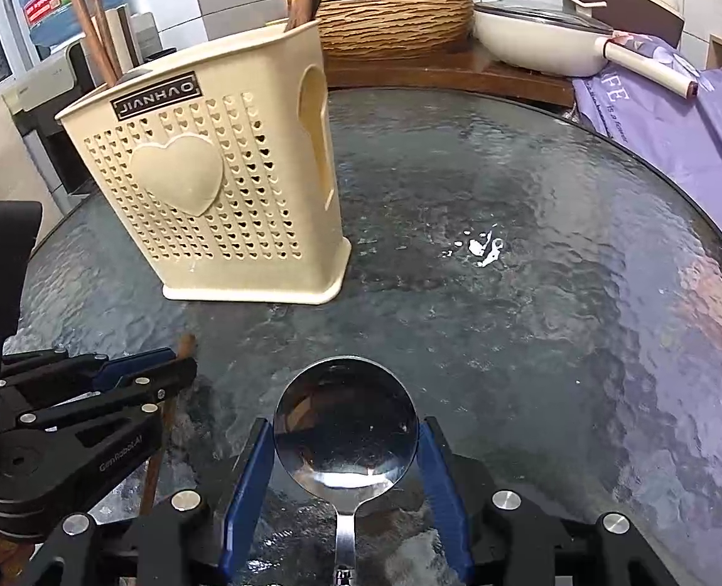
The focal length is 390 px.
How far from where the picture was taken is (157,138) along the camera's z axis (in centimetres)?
16.1

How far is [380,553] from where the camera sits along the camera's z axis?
135 mm

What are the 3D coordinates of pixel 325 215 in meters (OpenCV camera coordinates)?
(-0.020, -0.044, 0.215)

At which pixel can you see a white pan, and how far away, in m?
(532,41), 0.524 m

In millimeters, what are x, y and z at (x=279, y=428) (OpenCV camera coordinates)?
(-26, 43, 117)

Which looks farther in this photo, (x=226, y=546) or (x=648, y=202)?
(x=648, y=202)

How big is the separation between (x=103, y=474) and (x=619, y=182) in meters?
0.445

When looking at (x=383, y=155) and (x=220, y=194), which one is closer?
(x=220, y=194)

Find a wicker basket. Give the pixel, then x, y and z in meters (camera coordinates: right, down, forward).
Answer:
[395, 21], at (0.072, -0.523, 0.605)

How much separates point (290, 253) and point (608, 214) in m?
0.265

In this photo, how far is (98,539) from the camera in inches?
2.16

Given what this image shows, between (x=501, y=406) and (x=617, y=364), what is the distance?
0.262 ft

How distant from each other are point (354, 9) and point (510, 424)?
746mm

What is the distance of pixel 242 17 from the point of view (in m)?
0.818

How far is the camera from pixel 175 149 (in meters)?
0.163

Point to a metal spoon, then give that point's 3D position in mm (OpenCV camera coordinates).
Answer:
(345, 417), at (-5, 39, 118)

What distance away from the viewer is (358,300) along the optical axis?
0.237 meters

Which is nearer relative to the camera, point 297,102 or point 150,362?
point 297,102

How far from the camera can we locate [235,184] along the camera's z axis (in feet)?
0.587

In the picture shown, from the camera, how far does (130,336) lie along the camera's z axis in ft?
0.785
